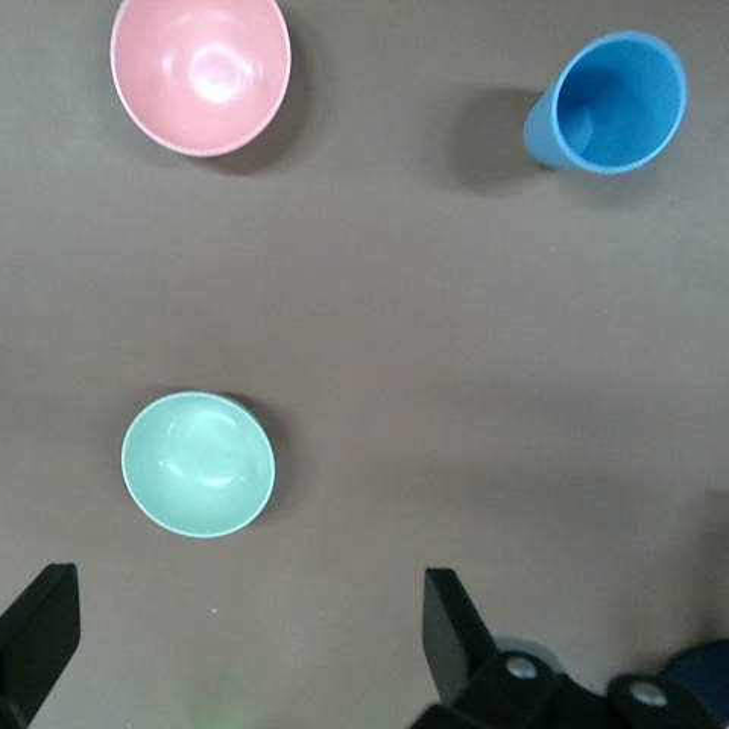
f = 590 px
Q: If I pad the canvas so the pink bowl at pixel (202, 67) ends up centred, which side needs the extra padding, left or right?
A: Left
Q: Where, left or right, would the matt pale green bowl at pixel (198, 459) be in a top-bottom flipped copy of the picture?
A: Left
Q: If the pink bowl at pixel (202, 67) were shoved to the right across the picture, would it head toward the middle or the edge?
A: The middle
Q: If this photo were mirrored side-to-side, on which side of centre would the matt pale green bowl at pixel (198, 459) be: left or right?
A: Right
